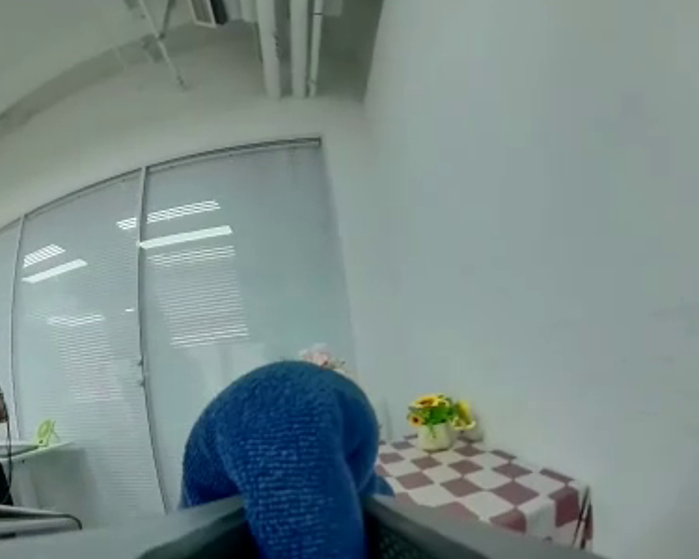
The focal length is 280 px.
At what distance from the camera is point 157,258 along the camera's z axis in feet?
4.494

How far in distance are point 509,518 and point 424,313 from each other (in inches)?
32.76

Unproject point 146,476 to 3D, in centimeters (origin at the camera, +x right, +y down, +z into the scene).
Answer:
(-105.0, 95.1, 97.9)

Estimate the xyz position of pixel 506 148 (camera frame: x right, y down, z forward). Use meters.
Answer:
(0.373, -0.330, 0.646)

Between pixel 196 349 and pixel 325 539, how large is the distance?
143.2 centimetres

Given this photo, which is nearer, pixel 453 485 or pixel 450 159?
pixel 453 485

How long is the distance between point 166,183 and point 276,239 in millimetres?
803

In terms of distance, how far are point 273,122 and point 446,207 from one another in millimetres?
1313

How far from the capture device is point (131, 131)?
1590 mm

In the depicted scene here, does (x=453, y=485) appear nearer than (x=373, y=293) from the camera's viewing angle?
Yes

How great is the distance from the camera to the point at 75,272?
1.276m

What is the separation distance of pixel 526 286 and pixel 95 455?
79.73 inches

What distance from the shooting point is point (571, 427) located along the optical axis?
43.1 centimetres

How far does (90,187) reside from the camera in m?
1.447

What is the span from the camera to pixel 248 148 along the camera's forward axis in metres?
1.638

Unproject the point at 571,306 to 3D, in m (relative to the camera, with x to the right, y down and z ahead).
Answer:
(0.429, 0.029, 0.479)

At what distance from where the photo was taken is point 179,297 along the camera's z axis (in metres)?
1.318

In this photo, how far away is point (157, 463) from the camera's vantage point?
1.018 m

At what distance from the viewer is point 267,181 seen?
159.1 centimetres

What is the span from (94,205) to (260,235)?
115.9 centimetres

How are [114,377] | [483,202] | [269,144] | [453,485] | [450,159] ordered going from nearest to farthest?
[453,485] → [483,202] → [450,159] → [114,377] → [269,144]

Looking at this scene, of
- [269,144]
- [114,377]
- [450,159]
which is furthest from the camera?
[269,144]

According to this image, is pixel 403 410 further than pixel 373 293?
No
